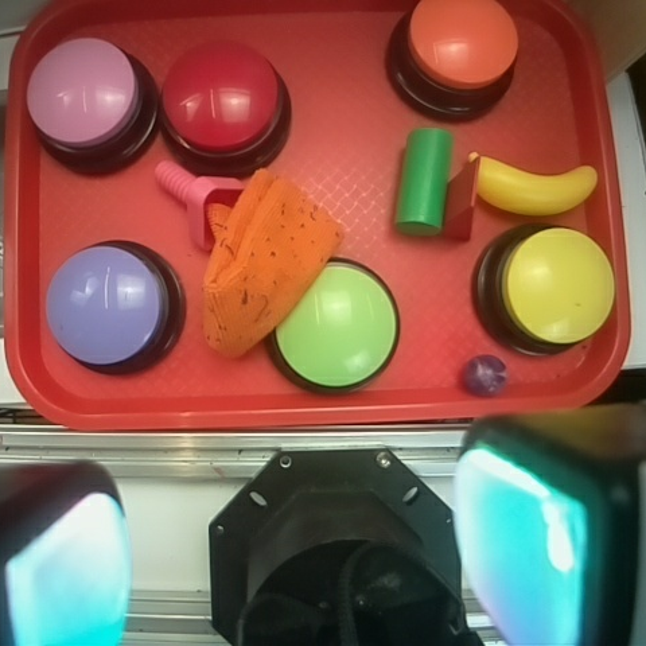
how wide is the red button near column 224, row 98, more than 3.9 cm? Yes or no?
Yes.

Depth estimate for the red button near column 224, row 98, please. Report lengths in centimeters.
26.2 cm.

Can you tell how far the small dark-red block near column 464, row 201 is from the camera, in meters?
0.259 m.

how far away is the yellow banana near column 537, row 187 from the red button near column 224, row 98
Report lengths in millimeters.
205 mm.

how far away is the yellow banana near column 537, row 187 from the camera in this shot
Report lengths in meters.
0.277 m.

